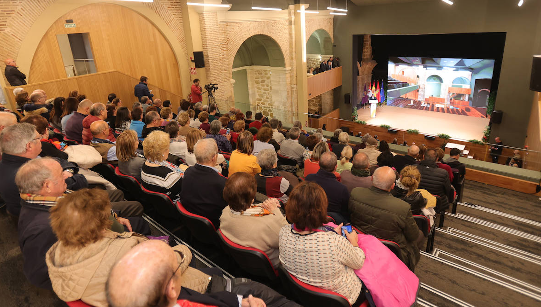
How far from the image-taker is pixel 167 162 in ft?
11.8

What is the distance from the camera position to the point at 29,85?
7176 millimetres

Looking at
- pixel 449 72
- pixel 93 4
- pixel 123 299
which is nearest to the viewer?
pixel 123 299

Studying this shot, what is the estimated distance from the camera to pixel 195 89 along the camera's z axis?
9.95 metres

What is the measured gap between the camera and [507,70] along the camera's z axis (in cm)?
1242

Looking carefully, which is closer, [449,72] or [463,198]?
[463,198]

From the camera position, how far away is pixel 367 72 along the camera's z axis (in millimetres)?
18787

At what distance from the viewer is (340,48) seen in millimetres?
17213

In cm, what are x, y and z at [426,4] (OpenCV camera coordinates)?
(674, -648, 1376)

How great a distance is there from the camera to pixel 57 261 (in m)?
1.60

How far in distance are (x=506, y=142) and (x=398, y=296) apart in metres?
14.0

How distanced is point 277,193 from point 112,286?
246cm

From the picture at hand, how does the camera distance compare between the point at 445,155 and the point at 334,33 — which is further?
the point at 334,33

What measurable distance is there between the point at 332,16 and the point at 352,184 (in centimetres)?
1556

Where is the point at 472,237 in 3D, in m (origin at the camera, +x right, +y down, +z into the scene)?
(2.59, 1.08, 4.18)

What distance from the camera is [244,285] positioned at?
1.97m

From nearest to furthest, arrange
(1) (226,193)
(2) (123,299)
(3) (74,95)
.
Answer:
1. (2) (123,299)
2. (1) (226,193)
3. (3) (74,95)

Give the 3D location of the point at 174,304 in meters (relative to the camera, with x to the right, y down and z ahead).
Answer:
(-0.39, 0.62, 1.29)

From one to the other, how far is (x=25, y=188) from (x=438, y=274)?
3.77 meters

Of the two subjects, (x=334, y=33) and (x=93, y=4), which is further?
(x=334, y=33)

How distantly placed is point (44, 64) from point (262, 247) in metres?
9.05

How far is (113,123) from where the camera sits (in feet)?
19.5

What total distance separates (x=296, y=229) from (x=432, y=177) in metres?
3.09
